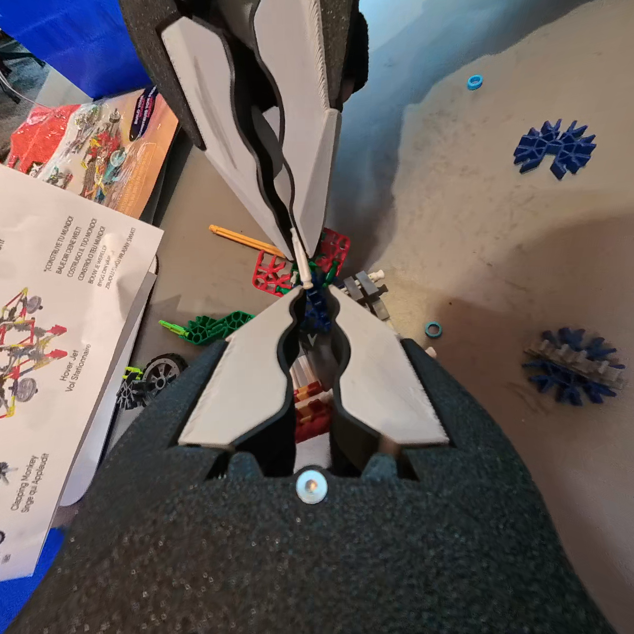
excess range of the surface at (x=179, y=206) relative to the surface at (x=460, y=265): 0.093m
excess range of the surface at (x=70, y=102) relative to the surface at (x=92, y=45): 0.096m
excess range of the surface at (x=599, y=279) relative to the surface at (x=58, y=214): 0.027m
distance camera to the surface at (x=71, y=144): 0.339m
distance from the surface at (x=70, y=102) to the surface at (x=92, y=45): 0.148m
